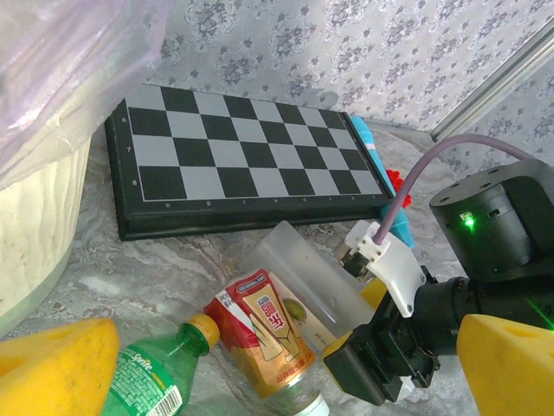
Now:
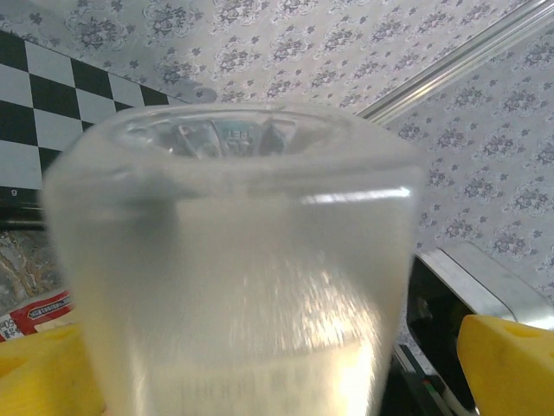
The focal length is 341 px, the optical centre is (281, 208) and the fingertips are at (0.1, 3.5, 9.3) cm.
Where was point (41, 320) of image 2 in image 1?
[246, 293]
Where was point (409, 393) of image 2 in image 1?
out of view
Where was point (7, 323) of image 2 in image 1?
[225, 296]
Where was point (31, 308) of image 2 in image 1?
[237, 285]
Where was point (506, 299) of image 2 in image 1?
out of view
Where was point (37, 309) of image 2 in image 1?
[242, 286]
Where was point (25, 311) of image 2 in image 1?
[234, 287]
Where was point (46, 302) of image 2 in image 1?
[246, 280]
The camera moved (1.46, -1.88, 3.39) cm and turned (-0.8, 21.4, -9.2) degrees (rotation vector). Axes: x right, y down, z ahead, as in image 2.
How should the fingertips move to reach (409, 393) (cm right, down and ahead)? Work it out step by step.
Match in image 1: out of view, so can't triangulate
Depth by eye ~ 13.7 cm
Right of the camera = (x - centre x) * depth / focal length = (409 - 281) * 13.7 / 341 = 5.1 cm
Down from the camera = (y - centre y) * depth / focal length = (393 - 208) * 13.7 / 341 = 7.4 cm
Offset = (right, down, depth) - fingertips = (5.1, 7.4, 13.7) - (0.1, 3.5, 9.3) = (5.0, 3.9, 4.4) cm
Between the fingers? no
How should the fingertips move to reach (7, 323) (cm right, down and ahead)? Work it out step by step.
Match in image 1: (225, 296)
Lens distortion: too large to triangulate
Depth by eye ~ 20.7 cm
Right of the camera ~ -16.9 cm
Down from the camera ~ 7.1 cm
Offset = (right, down, depth) - fingertips = (-16.9, 7.1, 20.7) - (0.1, 3.5, 9.3) = (-17.0, 3.6, 11.4) cm
Between the fingers? no
